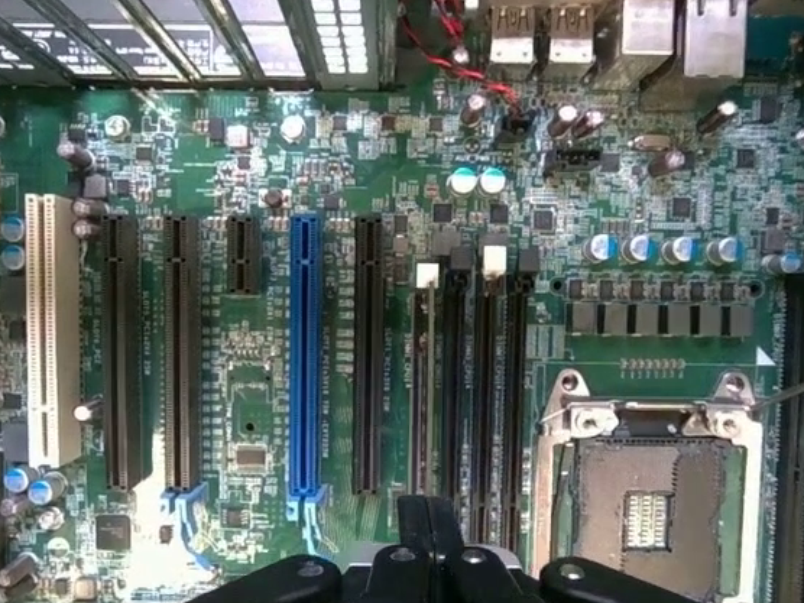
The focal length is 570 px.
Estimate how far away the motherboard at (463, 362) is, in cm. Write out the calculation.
Physical size ~ 26.3 cm
Edge pixels: (2, 376), (781, 353)
Size in the image = sqrt((781 - 2)**2 + (376 - 353)**2) = 779 px
Depth = focal length * physical size / size in the image = 570 * 26.3 / 779 = 19.2 cm
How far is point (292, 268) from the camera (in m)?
0.184
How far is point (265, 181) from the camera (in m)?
0.189
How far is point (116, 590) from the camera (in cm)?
19.5
